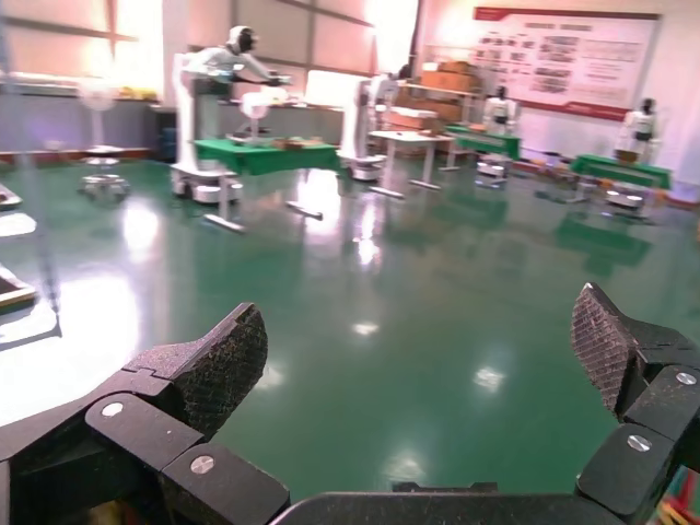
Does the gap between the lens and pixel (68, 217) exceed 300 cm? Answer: yes
